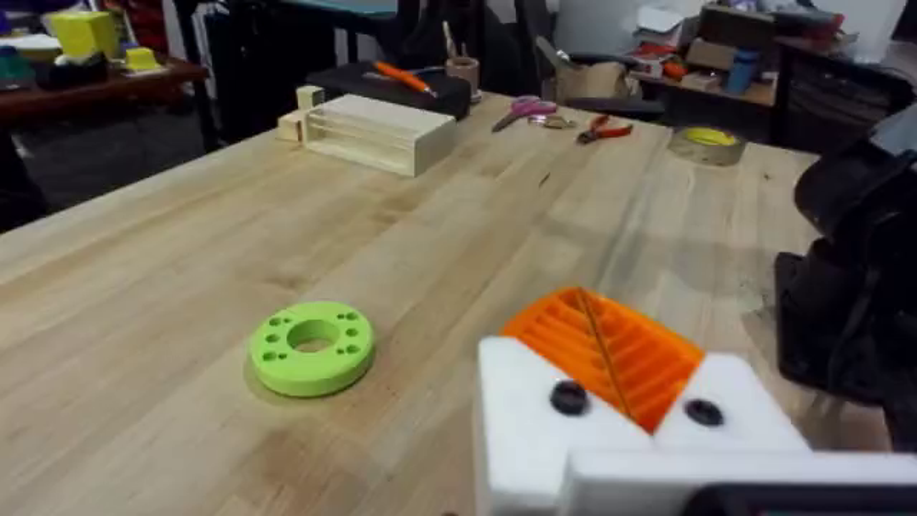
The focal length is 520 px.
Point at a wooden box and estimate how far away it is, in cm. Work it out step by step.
Location: (393, 136)
Opposite edges: (306, 119), (450, 150)
Apparent size = √((450 - 306)² + (150 - 119)²) = 147 px
True size ≈ 20.7 cm
Depth = focal length · true size / apparent size = 520 · 20.7 / 147 = 73.2 cm
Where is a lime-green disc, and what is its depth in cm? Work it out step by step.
Location: (310, 344)
Opposite edges: (250, 349), (373, 349)
Apparent size = 373 - 250 = 123 px
True size ≈ 8.7 cm
Depth = focal length · true size / apparent size = 520 · 8.7 / 123 = 36.8 cm
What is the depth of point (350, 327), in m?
0.397
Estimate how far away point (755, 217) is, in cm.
63.3
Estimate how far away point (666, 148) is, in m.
0.815
